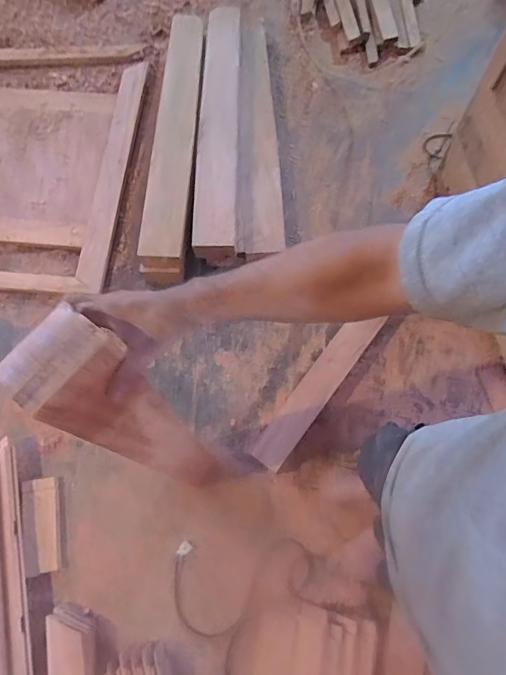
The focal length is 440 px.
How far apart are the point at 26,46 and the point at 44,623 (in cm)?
202.0

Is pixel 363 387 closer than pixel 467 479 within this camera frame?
No

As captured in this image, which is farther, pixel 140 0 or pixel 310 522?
pixel 140 0

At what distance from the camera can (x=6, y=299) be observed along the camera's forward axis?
59.52 inches

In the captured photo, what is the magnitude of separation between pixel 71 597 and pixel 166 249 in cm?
107.0

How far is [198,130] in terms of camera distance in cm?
149.6

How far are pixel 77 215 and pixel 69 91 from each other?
53.4 cm

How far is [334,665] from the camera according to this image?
1138 millimetres

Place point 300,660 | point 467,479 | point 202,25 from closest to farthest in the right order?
point 467,479, point 300,660, point 202,25

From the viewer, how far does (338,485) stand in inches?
52.52

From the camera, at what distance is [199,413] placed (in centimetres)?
145.3

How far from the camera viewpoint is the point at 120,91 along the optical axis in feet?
5.65

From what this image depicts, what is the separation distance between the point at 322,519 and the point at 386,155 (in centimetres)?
135.4

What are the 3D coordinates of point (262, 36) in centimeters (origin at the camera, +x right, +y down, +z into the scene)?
(3.5, -112.1, 174.9)

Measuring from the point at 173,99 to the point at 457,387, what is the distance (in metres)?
1.40

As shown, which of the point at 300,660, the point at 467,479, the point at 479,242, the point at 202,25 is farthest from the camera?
the point at 202,25

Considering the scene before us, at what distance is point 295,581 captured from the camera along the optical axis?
1.26 meters

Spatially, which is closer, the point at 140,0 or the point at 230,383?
the point at 230,383

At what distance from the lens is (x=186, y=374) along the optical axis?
57.10 inches

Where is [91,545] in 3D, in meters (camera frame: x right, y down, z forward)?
(-0.475, 0.617, 1.261)

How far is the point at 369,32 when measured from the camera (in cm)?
178.7

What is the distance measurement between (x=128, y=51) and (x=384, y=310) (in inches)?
72.20

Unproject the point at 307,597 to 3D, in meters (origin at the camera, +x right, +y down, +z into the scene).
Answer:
(0.159, 0.766, 1.245)
